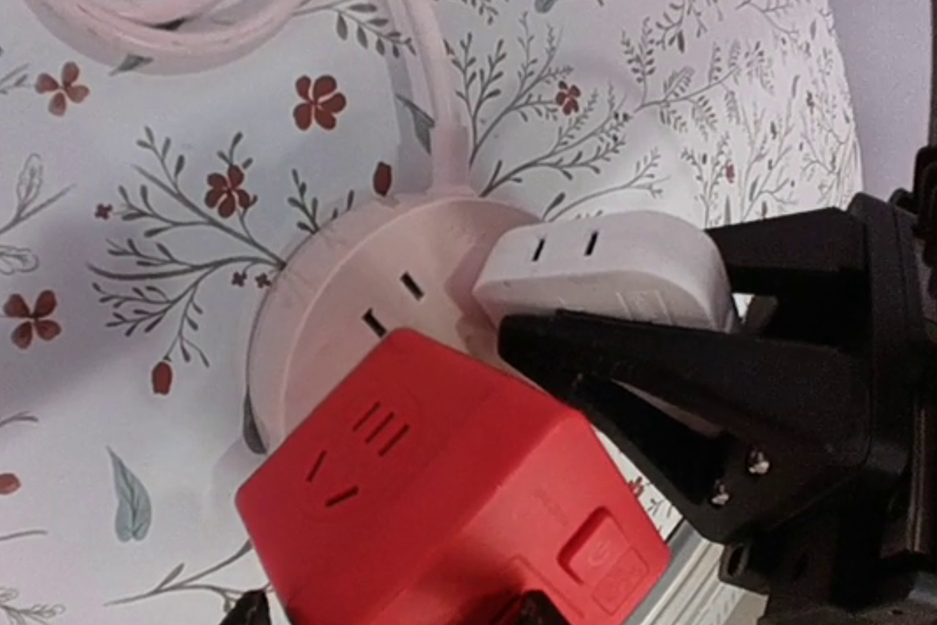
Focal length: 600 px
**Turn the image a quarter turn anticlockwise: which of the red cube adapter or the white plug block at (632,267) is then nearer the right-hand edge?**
The red cube adapter.

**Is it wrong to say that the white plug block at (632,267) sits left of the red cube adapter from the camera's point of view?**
Yes.

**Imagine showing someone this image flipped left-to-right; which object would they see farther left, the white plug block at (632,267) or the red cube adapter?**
The white plug block.

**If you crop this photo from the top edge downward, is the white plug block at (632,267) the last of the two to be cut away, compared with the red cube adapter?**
No.

